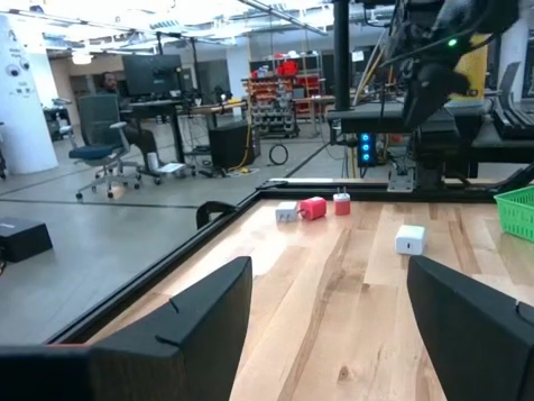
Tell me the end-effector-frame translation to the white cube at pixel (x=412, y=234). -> 150 mm right, 161 mm down and 380 mm forward
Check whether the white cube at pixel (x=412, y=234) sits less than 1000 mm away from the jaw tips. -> yes
